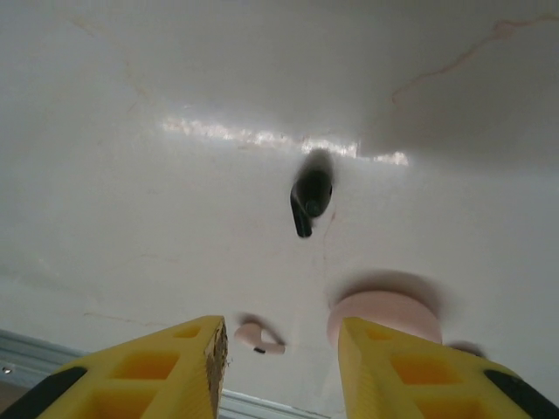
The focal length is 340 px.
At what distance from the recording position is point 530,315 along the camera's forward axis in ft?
0.470

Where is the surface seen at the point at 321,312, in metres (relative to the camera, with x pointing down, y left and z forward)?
(0.052, -0.022, 0.174)

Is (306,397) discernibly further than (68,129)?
Yes

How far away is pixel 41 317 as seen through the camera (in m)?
0.254

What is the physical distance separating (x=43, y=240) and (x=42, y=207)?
29 millimetres

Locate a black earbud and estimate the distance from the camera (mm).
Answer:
(310, 197), 112 mm

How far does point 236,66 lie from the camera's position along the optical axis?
103 millimetres

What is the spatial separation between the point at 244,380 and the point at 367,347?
203mm

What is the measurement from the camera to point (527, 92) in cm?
9.1

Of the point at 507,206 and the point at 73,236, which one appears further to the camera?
the point at 73,236

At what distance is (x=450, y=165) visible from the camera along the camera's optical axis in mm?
109

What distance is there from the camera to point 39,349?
0.301 meters

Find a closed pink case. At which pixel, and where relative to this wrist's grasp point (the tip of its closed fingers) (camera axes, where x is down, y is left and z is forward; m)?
(384, 317), offset (0.010, -0.042, 0.044)

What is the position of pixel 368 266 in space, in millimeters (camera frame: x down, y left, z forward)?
(24, -38, 145)

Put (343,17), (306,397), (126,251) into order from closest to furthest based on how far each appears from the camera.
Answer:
(343,17) < (126,251) < (306,397)

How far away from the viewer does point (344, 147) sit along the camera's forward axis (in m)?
0.113

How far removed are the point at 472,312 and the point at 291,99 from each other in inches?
4.83

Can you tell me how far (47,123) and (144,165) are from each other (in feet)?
0.133

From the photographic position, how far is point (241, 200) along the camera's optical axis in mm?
137
